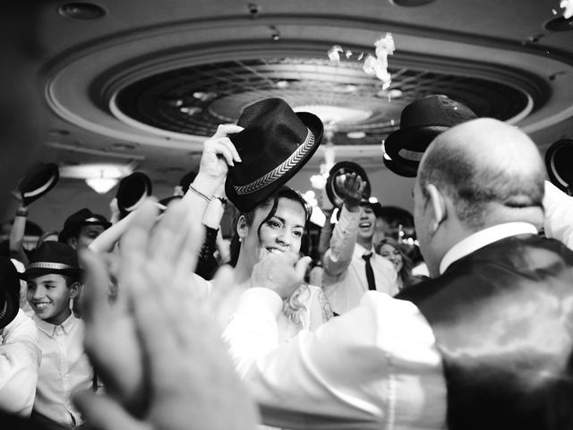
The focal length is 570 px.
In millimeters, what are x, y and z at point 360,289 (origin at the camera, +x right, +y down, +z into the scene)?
(593, 600, 4594)

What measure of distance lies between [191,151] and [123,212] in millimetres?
8084

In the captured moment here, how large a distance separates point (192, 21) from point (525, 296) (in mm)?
5955

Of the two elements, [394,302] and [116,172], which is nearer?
[394,302]

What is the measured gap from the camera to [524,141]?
1271 millimetres

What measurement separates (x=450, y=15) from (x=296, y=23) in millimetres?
1701

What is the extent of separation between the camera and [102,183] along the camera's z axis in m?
12.9

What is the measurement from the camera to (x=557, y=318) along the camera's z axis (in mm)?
1109

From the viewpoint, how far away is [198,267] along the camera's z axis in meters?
2.78

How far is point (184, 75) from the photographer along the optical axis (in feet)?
26.6

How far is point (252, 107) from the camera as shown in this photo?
2262 mm

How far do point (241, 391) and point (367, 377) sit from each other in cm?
57

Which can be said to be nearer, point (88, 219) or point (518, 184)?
point (518, 184)

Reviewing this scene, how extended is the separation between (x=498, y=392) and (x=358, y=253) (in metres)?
4.04

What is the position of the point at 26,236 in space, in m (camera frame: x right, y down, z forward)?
(-4.11, 0.35, 9.04)

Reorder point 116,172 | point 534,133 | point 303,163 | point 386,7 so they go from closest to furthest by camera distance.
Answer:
1. point 303,163
2. point 386,7
3. point 534,133
4. point 116,172

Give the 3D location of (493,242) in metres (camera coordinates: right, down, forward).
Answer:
(0.44, 0.06, 1.22)

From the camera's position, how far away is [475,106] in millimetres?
9688

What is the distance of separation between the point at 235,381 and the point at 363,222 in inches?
187

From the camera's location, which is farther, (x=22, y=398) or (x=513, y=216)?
(x=22, y=398)

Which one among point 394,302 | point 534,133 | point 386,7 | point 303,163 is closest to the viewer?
point 394,302

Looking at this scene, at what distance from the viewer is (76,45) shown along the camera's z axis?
6.86m

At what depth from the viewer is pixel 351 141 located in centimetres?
1238
